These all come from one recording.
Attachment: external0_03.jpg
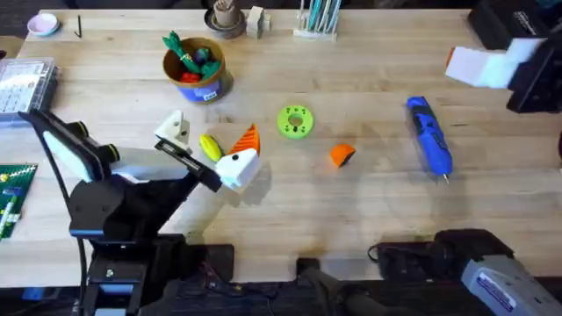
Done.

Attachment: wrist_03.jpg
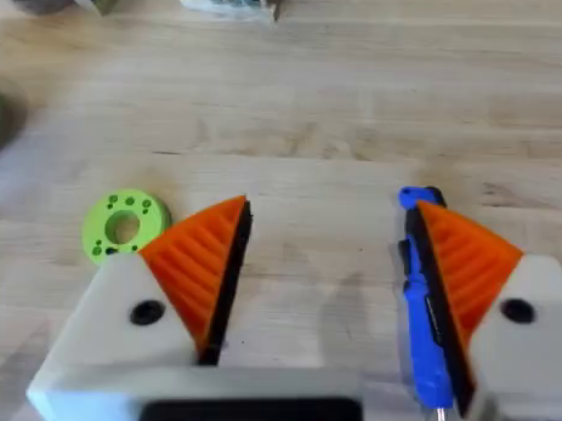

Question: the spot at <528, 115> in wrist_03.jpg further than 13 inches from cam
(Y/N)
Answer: Y

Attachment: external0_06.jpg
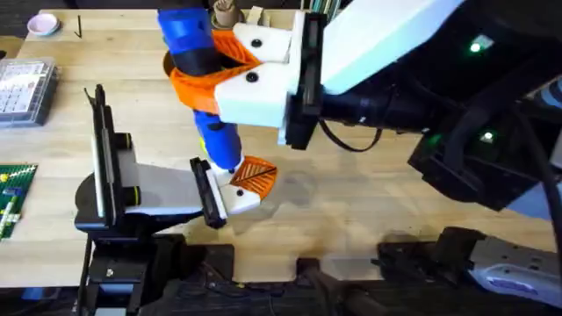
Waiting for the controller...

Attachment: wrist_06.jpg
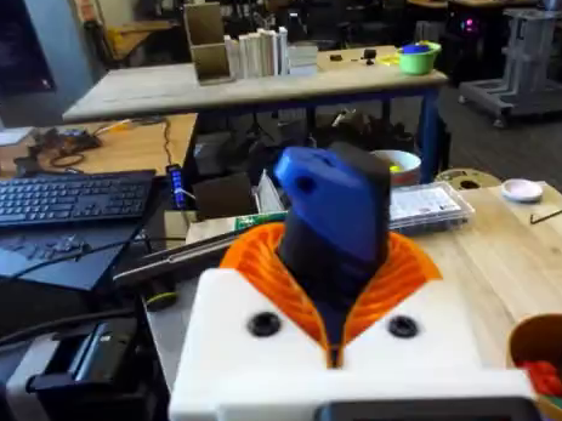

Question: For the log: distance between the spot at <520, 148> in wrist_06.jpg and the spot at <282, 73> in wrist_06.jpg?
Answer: Around 71.0 inches.

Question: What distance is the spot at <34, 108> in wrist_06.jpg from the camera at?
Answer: 90.5 inches from the camera.

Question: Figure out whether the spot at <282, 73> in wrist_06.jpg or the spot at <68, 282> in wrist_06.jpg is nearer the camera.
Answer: The spot at <68, 282> in wrist_06.jpg sits closer.

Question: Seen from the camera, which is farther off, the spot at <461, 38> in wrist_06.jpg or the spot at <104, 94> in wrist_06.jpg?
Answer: The spot at <461, 38> in wrist_06.jpg is deeper.

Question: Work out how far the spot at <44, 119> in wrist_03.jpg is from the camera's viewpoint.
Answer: Close to 22.4 inches.

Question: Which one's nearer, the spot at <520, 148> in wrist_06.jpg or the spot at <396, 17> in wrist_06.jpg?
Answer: The spot at <520, 148> in wrist_06.jpg.

